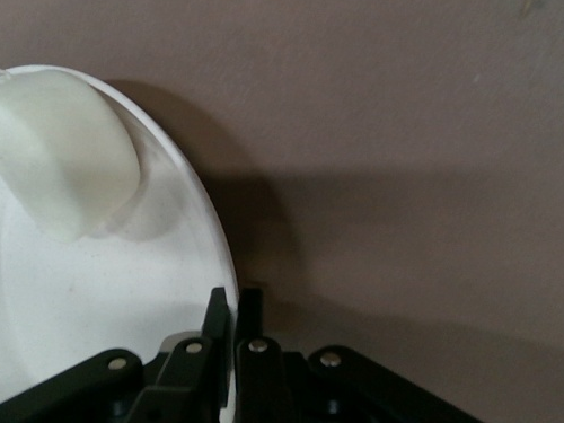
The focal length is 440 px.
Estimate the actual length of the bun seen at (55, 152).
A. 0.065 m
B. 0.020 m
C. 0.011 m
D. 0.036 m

A

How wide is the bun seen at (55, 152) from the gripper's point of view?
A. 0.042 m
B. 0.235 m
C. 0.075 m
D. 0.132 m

A

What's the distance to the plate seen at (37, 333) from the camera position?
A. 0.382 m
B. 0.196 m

B

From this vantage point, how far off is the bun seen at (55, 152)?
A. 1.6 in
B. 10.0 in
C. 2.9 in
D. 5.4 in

D

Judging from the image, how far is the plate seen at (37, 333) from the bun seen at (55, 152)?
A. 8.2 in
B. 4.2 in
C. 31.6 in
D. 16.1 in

B

